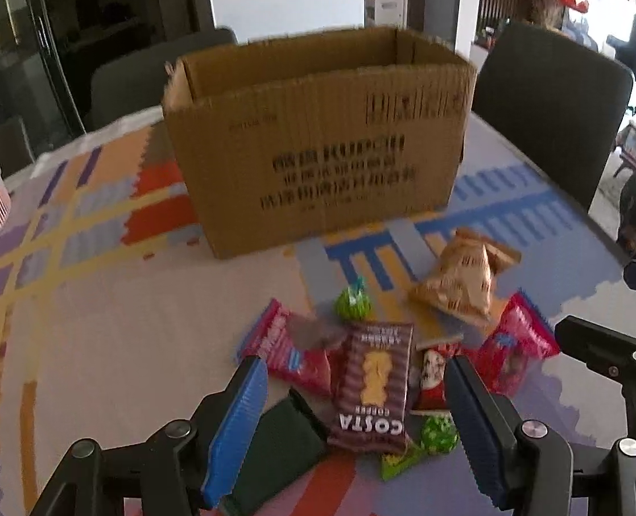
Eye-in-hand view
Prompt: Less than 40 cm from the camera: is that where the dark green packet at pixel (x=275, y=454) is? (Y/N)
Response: Y

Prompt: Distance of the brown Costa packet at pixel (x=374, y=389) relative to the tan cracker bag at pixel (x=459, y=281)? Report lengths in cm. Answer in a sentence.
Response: Measured point to point, the tan cracker bag at pixel (x=459, y=281) and the brown Costa packet at pixel (x=374, y=389) are 10.0 cm apart.

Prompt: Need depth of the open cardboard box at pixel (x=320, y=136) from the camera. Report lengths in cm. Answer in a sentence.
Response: From the lens, the open cardboard box at pixel (x=320, y=136) is about 23.8 cm away.

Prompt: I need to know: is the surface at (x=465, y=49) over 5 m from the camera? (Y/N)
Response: N

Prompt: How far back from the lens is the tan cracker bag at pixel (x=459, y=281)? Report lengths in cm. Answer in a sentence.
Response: Looking through the camera, the tan cracker bag at pixel (x=459, y=281) is about 23.7 cm away.

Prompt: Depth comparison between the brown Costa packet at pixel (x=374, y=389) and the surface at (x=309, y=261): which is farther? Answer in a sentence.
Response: Of the brown Costa packet at pixel (x=374, y=389) and the surface at (x=309, y=261), the camera is farther from the surface at (x=309, y=261).

